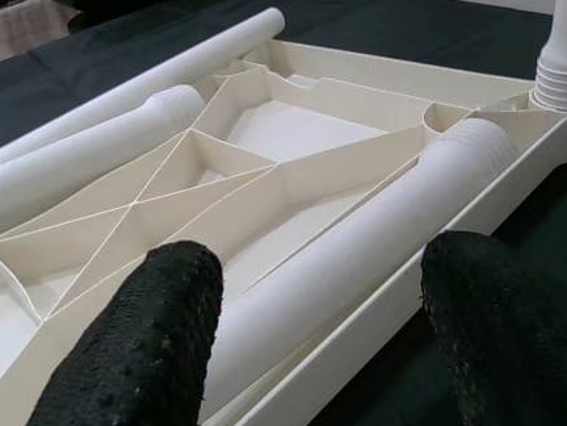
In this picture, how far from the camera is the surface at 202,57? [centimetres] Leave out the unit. 48.5
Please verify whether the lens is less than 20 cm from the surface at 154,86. no
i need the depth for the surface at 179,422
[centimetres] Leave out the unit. 7.2
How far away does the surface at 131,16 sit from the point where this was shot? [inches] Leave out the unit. 33.1
